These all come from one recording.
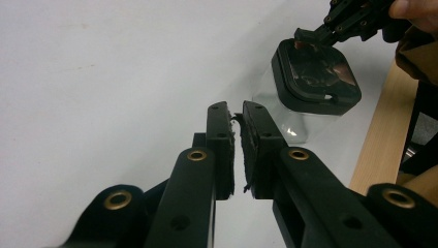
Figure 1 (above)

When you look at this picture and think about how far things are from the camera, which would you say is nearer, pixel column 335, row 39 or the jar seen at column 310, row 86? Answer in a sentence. Between pixel column 335, row 39 and the jar seen at column 310, row 86, the one closer to the camera is the jar seen at column 310, row 86.
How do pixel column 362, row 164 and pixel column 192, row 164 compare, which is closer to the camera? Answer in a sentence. Looking at pixel column 362, row 164 and pixel column 192, row 164, what sits nearer the lens is pixel column 192, row 164.
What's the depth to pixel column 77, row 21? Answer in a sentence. Seen from the camera, pixel column 77, row 21 lies at a depth of 293 millimetres.
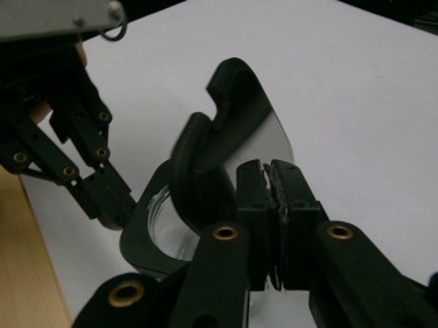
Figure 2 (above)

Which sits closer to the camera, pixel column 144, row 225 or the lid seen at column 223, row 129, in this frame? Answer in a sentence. Of pixel column 144, row 225 and the lid seen at column 223, row 129, the camera is closer to the lid seen at column 223, row 129.
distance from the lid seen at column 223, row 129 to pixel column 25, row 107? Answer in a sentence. The estimated distance from pixel column 25, row 107 to the lid seen at column 223, row 129 is 124 millimetres.
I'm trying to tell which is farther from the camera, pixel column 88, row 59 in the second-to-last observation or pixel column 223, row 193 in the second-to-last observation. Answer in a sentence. Comparing how far pixel column 88, row 59 in the second-to-last observation and pixel column 223, row 193 in the second-to-last observation are from the camera, the farther is pixel column 88, row 59 in the second-to-last observation.
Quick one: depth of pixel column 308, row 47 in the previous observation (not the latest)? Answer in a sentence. Looking through the camera, pixel column 308, row 47 in the previous observation (not the latest) is about 221 millimetres away.
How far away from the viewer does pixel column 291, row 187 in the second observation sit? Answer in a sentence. The camera sees pixel column 291, row 187 in the second observation at a depth of 86 millimetres.
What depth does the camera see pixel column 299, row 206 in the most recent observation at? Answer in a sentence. The camera depth at pixel column 299, row 206 in the most recent observation is 78 millimetres.
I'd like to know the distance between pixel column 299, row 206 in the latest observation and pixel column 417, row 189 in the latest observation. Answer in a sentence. The distance from pixel column 299, row 206 in the latest observation to pixel column 417, row 189 in the latest observation is 220 millimetres.
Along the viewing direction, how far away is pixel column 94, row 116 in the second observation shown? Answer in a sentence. Along the camera's viewing axis, pixel column 94, row 116 in the second observation shown is 180 millimetres out.
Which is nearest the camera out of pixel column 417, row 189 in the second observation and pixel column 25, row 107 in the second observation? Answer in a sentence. Between pixel column 25, row 107 in the second observation and pixel column 417, row 189 in the second observation, the nearer to the camera turns out to be pixel column 25, row 107 in the second observation.
